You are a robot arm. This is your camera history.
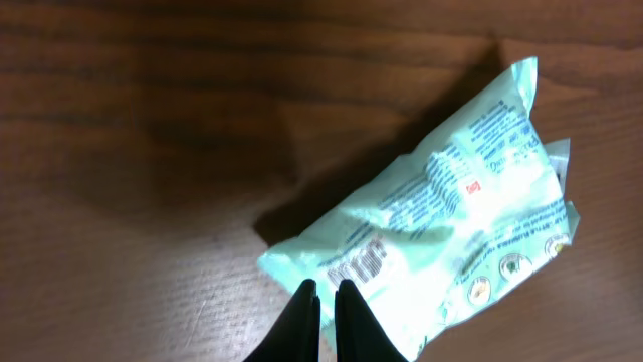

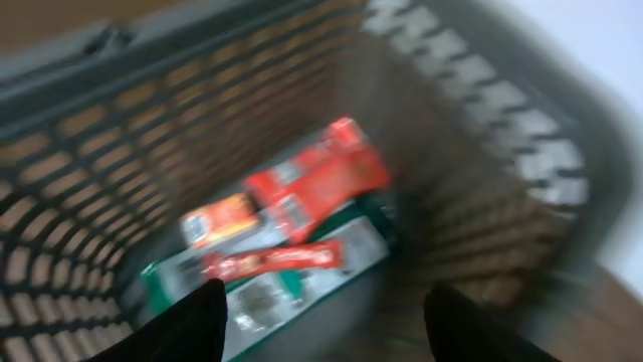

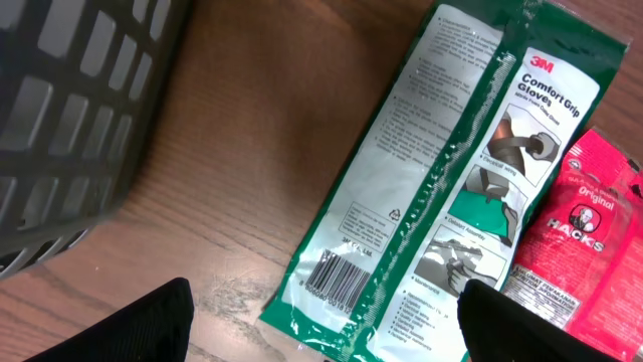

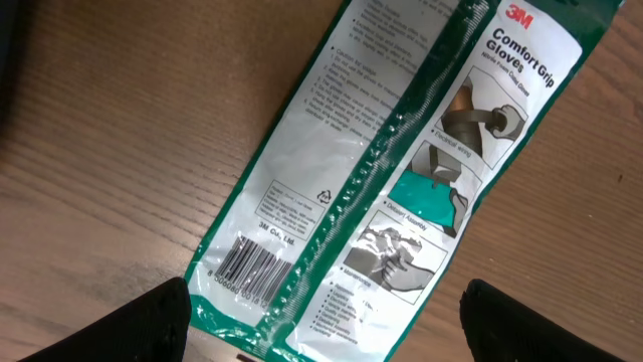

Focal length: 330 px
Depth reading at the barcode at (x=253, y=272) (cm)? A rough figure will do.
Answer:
19cm.
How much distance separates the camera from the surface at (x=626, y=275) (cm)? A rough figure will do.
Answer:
23cm.
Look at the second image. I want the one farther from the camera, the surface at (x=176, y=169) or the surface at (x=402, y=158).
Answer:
The surface at (x=402, y=158).
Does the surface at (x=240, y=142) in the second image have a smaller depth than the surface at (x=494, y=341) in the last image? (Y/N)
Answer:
N.
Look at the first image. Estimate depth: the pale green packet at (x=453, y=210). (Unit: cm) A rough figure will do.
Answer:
13cm.
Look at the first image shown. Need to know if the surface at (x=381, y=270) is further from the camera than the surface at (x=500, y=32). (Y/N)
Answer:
N.
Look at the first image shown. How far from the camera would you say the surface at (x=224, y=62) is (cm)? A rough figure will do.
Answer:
12cm.
